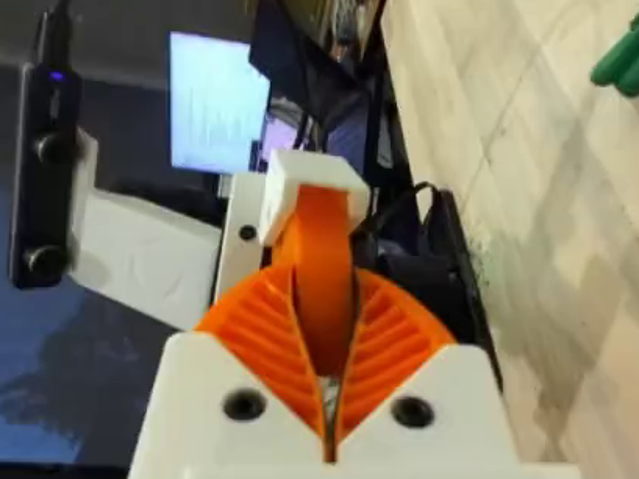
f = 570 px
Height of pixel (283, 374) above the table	18.7 centimeters.
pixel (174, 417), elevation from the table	20.5 centimeters.
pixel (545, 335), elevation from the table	0.0 centimeters.
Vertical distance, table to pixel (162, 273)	22.5 centimeters.
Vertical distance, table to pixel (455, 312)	1.6 centimeters.
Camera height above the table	20.3 centimeters.
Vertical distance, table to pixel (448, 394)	16.2 centimeters.
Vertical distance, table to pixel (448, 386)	16.1 centimeters.
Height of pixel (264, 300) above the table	19.0 centimeters.
